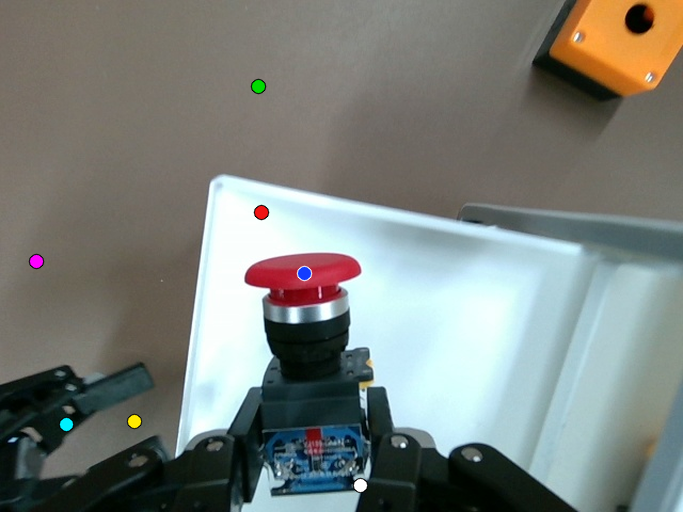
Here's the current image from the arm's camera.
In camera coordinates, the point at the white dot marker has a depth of 13.9 cm.
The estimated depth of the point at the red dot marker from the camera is 25.8 cm.
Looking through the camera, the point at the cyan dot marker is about 27.7 cm away.
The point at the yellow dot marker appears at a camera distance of 44.4 cm.
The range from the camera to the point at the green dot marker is 37.3 cm.
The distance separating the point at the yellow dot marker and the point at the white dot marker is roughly 39.6 cm.
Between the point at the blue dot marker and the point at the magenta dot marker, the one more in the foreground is the point at the blue dot marker.
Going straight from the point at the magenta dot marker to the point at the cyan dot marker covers 20.6 cm.
